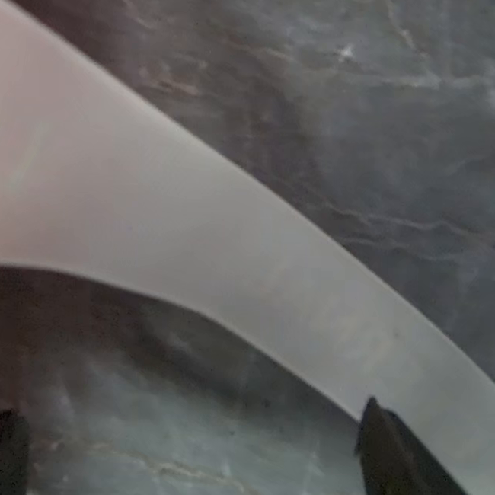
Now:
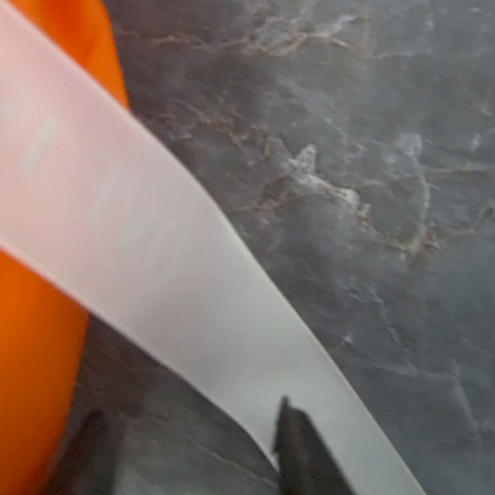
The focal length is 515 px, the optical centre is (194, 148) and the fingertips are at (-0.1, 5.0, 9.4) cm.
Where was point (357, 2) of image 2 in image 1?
out of view
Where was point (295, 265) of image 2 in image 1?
out of view
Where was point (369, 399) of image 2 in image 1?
[377, 122]
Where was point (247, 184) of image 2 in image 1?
out of view
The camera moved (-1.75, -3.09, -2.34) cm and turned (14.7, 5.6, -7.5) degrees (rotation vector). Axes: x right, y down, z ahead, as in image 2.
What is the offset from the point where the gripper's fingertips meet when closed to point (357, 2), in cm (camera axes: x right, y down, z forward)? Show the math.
Same point in image 1: out of view, so can't triangulate
Estimated depth ≈ 12.8 cm
Right of the camera ≈ 4.1 cm
Down from the camera ≈ -3.4 cm
Offset = (right, down, depth) − fingertips = (4.1, -3.4, 12.8) − (-0.1, 5.0, 9.4) = (4.2, -8.4, 3.4) cm
Between the fingers? no
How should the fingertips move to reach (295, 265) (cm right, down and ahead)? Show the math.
Same point in image 1: out of view, so can't triangulate
Estimated depth ≈ 12.5 cm
Right of the camera = (x − centre x) × depth / focal length = (295 − 194) × 12.5 / 515 = 2.5 cm
Down from the camera = (y − centre y) × depth / focal length = (265 − 148) × 12.5 / 515 = 2.8 cm
Offset = (right, down, depth) − fingertips = (2.5, 2.8, 12.5) − (-0.1, 5.0, 9.4) = (2.6, -2.2, 3.1) cm
Between the fingers? no
